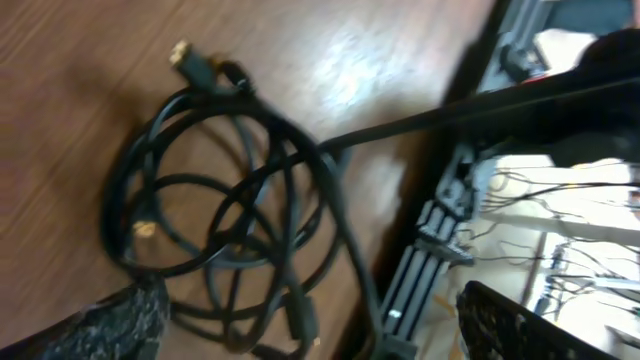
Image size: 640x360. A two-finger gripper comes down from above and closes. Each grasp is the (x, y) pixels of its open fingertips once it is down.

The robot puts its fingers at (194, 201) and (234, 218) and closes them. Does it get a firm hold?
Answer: Yes

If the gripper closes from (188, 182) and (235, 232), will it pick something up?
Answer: Yes

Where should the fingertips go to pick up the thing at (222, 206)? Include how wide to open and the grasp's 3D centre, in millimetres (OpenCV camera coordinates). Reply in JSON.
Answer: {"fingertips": [[198, 197], [236, 212]], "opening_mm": 28, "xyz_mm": [-69, 16, 218]}

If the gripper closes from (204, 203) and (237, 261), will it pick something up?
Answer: No

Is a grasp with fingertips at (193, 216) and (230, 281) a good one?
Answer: No

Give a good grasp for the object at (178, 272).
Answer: [[169, 241], [195, 275]]

